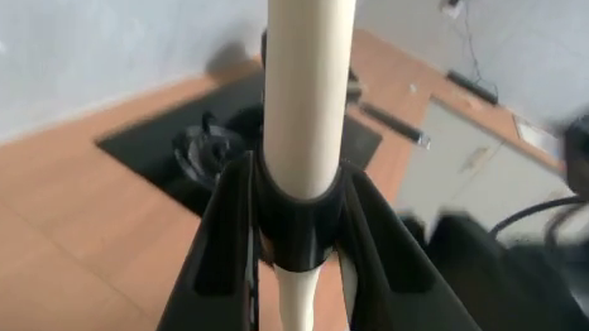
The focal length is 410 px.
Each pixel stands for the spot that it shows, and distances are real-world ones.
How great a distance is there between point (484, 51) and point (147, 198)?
1.58 meters

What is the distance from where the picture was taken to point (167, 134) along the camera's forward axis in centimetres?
66.2

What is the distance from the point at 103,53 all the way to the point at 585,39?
1689 millimetres

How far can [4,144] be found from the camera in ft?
1.66

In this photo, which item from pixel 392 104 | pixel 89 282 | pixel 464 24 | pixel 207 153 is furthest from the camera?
pixel 464 24

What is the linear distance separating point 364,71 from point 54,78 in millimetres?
1060

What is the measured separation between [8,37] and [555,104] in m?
1.84

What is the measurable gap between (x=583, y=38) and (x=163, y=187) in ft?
5.47

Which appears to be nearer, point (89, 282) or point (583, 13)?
point (89, 282)

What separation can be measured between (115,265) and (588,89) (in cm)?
181.8

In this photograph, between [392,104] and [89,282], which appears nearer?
[89,282]

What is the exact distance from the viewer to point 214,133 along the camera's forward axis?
2.275 ft

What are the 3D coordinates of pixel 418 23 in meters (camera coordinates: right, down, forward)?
(0.503, -0.578, 1.759)

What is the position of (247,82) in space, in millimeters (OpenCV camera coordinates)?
(-107, -183, 924)

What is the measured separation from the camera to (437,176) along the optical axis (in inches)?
62.94

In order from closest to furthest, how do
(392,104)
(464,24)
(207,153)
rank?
1. (207,153)
2. (392,104)
3. (464,24)

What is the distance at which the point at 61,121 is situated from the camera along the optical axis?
578 mm

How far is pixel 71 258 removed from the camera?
17.14 inches

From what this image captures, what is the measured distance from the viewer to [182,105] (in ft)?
2.45

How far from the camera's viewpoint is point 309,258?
4.05 inches

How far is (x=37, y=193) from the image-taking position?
0.47 metres

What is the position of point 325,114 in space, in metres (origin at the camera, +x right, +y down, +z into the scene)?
(0.006, -0.010, 0.083)

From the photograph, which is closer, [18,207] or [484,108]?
[18,207]
